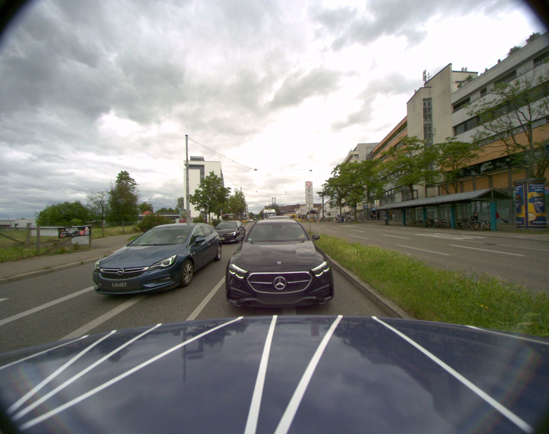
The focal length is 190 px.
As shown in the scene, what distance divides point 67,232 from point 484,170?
1766 inches

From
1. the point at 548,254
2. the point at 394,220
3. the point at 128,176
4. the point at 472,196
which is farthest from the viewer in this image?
the point at 128,176

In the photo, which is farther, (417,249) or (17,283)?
(417,249)

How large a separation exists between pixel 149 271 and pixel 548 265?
40.3 feet

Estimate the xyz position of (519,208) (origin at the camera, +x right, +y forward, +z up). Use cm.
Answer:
(1937, 1529, 83)

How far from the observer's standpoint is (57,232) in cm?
1023

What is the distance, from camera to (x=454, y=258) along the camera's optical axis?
781cm

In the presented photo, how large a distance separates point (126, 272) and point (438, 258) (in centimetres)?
1018

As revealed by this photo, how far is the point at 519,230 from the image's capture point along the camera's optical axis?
15.3m

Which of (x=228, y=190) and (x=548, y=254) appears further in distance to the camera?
(x=228, y=190)

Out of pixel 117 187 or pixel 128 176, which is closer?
pixel 117 187

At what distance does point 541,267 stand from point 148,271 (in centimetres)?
1150

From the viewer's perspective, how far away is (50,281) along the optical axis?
572cm

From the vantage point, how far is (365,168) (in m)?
36.6

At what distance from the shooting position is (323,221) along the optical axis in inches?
2039

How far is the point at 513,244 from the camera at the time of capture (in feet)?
37.9

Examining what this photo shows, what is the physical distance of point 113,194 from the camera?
149 feet

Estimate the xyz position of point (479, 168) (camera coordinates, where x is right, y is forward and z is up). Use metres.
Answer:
(27.56, 26.06, 6.80)

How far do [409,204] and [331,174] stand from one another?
1900cm

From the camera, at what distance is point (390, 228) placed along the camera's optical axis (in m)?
24.9

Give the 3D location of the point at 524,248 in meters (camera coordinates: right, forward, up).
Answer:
(13.42, 10.39, -1.57)

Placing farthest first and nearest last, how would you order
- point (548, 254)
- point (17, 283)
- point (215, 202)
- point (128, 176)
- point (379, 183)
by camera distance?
point (128, 176), point (379, 183), point (215, 202), point (548, 254), point (17, 283)

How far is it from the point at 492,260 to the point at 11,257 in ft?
63.4
